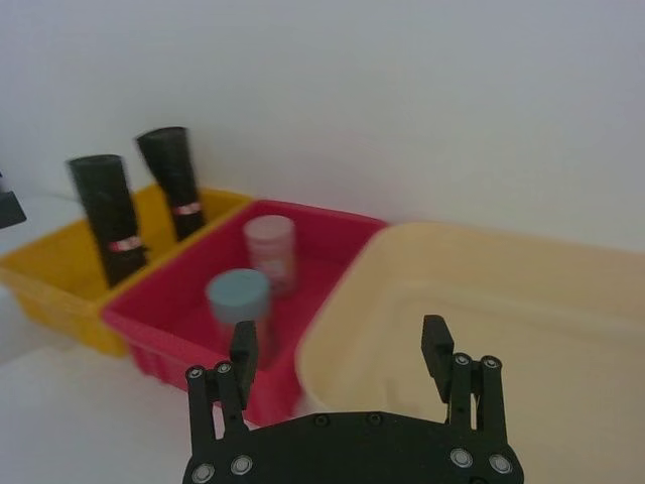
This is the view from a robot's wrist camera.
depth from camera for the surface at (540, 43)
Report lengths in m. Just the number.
0.309
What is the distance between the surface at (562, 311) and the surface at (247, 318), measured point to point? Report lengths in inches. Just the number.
11.9
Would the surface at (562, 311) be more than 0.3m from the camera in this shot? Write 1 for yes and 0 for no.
1
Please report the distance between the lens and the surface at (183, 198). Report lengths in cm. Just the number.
46.7
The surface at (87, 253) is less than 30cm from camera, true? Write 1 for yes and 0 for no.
0
